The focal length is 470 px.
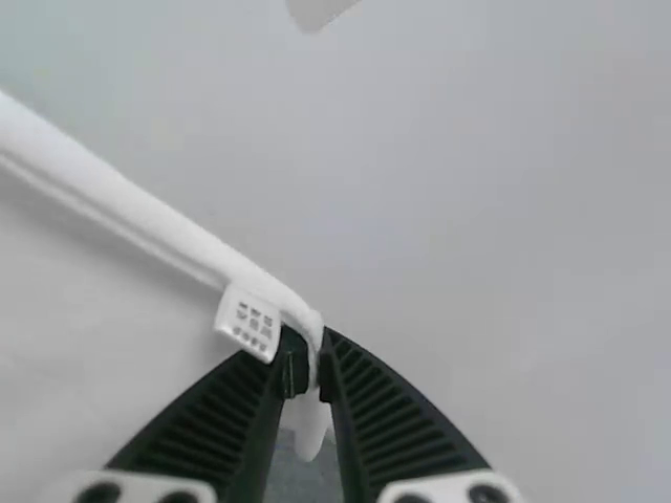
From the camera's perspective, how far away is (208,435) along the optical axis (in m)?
0.09

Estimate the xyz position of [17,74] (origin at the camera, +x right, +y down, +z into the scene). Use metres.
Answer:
(-0.297, -0.160, 0.425)

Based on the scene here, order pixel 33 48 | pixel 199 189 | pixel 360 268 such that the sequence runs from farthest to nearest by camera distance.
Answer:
1. pixel 360 268
2. pixel 199 189
3. pixel 33 48

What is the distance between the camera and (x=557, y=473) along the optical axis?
603 millimetres

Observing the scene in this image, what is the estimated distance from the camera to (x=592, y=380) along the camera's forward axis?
1.820ft

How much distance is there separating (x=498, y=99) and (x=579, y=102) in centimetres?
7.4

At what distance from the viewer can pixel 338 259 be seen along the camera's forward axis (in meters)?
0.57

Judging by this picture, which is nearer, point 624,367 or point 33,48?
point 33,48

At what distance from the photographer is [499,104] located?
0.47 meters

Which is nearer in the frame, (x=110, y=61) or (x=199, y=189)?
(x=110, y=61)

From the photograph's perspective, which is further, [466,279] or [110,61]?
[466,279]

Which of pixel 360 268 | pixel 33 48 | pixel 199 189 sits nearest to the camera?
pixel 33 48

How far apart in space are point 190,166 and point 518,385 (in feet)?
1.51

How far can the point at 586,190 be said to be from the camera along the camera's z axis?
48.4 centimetres

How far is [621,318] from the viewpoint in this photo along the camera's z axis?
1.739 ft

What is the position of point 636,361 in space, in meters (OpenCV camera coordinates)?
(0.333, 0.125, 0.544)

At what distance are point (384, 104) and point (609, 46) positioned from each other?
21.0cm

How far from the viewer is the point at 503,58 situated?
1.498ft

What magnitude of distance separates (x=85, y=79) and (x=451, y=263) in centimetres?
41.5

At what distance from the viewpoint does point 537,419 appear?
58.5cm

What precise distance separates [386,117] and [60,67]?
0.30m

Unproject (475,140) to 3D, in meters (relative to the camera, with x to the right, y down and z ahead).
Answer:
(0.134, -0.115, 0.490)

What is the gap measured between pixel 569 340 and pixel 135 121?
1.708 feet
